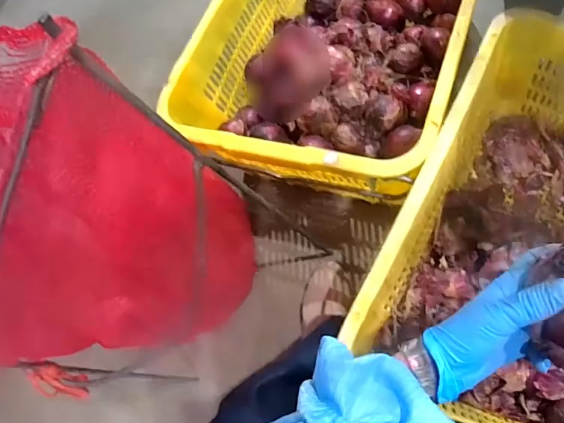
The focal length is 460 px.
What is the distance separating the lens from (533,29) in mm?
570

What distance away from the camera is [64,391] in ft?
1.549

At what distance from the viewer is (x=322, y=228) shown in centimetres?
87.6

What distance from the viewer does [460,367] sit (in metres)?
0.296

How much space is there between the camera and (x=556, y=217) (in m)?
0.728

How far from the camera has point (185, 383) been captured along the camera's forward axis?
2.830 feet

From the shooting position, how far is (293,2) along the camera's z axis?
93.1 centimetres
